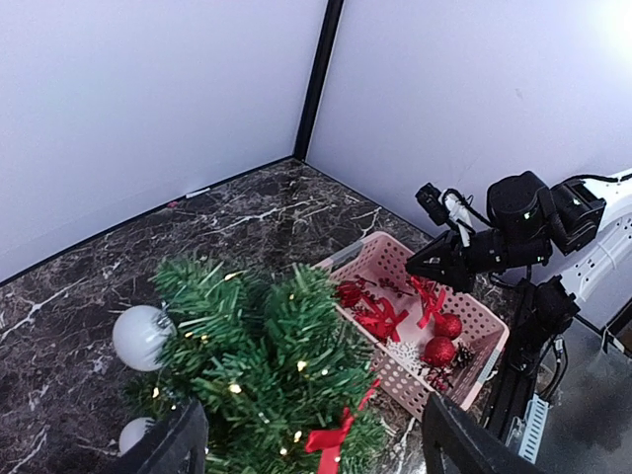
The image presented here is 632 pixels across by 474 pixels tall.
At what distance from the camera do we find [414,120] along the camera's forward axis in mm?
771

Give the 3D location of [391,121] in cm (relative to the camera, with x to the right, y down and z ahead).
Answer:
(21.3, -29.5, 81.1)

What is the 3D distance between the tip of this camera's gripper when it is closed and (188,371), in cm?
13.2

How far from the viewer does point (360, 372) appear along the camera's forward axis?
19.6 cm

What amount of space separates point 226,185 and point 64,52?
0.473 m

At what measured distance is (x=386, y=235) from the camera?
1.984 feet

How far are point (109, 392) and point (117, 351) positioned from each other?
0.232 metres

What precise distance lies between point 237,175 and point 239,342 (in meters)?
0.677

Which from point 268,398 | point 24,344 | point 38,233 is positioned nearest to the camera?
point 268,398

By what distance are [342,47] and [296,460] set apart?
90.2cm

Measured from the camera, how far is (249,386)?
0.178m

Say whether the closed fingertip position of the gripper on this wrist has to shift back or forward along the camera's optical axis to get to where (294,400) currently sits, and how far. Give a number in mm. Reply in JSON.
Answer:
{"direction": "forward", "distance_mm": 90}

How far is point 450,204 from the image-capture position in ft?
1.339

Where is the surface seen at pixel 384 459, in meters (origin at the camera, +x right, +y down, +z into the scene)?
(0.099, 0.285, 0.365)

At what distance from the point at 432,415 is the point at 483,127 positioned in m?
0.754

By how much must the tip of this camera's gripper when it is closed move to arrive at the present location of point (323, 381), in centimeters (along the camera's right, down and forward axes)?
(0.7, 3.2, 9.8)

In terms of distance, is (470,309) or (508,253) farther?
(470,309)

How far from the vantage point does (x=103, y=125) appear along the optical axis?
1.606 feet

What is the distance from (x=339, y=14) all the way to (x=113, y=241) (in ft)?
2.510

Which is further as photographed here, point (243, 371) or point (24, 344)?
point (24, 344)

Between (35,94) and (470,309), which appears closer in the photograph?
(35,94)

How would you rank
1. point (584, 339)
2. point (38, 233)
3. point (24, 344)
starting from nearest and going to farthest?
point (24, 344), point (38, 233), point (584, 339)

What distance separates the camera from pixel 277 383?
0.628 ft

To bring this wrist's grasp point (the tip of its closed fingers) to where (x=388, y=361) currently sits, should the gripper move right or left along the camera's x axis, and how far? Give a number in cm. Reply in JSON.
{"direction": "right", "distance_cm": 10.3}

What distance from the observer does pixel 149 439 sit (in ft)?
0.210

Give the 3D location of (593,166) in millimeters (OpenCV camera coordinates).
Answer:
(609, -153, 530)

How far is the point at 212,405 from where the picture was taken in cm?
17.0
